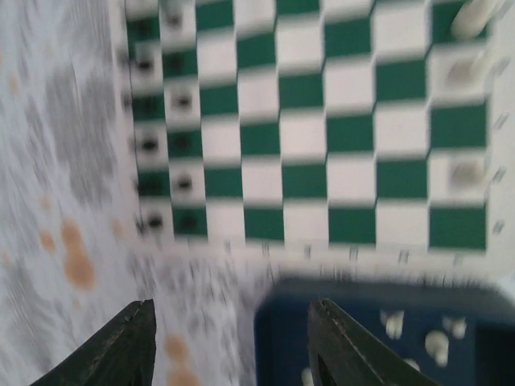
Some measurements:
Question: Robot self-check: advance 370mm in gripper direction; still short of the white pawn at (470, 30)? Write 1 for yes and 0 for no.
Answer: 0

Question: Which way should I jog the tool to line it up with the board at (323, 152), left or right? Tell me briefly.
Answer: Right, as far as I can tell.

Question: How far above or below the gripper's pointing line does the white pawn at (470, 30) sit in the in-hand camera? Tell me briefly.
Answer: A correction of 72mm up.

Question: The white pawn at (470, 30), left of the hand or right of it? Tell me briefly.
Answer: Right for the white pawn at (470, 30).

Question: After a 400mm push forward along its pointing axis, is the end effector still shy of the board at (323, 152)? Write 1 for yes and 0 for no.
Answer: 0

